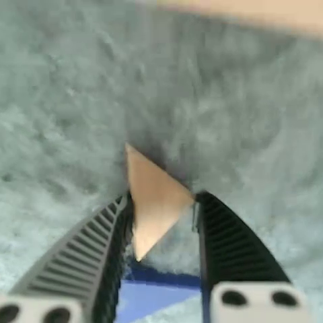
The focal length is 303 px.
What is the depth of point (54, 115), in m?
0.11
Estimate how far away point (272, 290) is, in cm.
7.5
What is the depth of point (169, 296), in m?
0.13
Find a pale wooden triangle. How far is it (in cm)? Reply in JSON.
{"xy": [148, 178], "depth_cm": 11.3}
